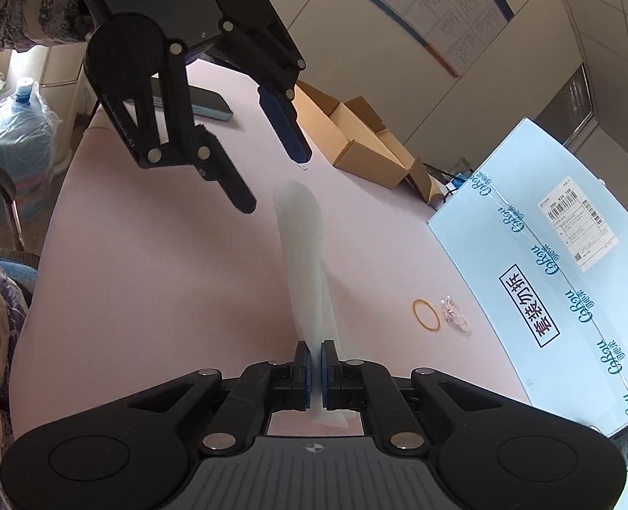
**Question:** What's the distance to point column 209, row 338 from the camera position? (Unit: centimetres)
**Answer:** I'd estimate 15.8 centimetres.

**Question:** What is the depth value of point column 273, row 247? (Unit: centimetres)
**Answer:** It's about 24.4 centimetres away.

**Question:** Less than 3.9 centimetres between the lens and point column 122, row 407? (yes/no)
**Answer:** no

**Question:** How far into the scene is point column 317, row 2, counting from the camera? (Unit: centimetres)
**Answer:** That's 123.6 centimetres.

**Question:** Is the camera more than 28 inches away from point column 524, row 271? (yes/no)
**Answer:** no

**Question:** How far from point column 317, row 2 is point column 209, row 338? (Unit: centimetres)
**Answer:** Somewhere around 170.2 centimetres.

